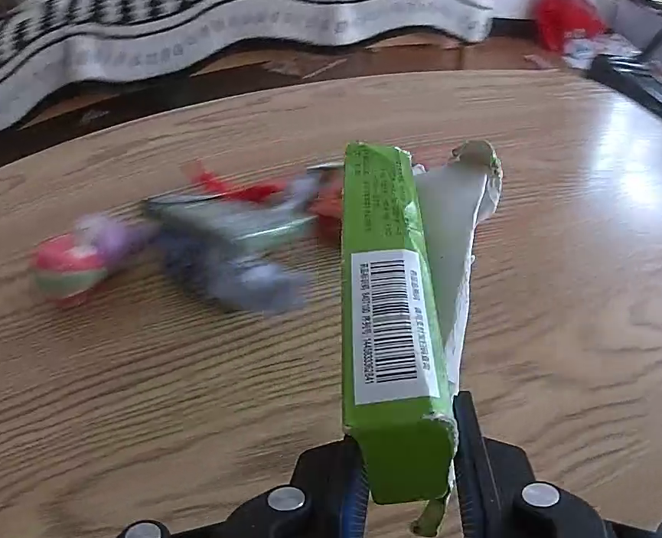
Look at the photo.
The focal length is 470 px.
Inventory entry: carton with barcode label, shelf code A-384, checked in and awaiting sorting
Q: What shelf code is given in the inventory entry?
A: A-384
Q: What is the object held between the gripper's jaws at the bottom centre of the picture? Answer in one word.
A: box
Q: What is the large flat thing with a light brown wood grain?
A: a wooden table
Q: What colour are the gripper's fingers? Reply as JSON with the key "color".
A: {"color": "black"}
Q: Which is nearest the camera out of the small ball at x=69, y=275 and the point at x=394, y=301?
A: The point at x=394, y=301
